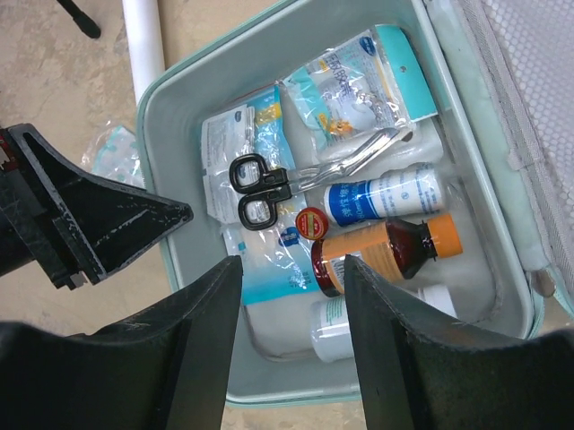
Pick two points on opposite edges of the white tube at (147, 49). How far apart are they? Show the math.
True span ≈ 3.1 cm
Edges: (129, 52), (161, 48)
Span in the image = √((161 − 129)² + (52 − 48)²) = 32 px
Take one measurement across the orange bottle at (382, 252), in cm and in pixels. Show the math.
True span ≈ 9.8 cm
Edges: (314, 269), (457, 234)
Span in the image = √((457 − 314)² + (269 − 234)²) = 147 px
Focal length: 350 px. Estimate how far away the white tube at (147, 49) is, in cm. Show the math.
Distance from the camera = focal length × true span ÷ span in the image = 350 × 3.1 ÷ 32 = 33.9 cm
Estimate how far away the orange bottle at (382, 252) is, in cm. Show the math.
Distance from the camera = focal length × true span ÷ span in the image = 350 × 9.8 ÷ 147 = 23.3 cm
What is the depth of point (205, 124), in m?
0.312
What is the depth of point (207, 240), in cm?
30.7
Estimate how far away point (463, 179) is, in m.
0.240
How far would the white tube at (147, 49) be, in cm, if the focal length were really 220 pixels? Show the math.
Distance from the camera = focal length × true span ÷ span in the image = 220 × 3.1 ÷ 32 = 21.3 cm
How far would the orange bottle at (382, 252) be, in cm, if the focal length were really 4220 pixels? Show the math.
Distance from the camera = focal length × true span ÷ span in the image = 4220 × 9.8 ÷ 147 = 281.3 cm
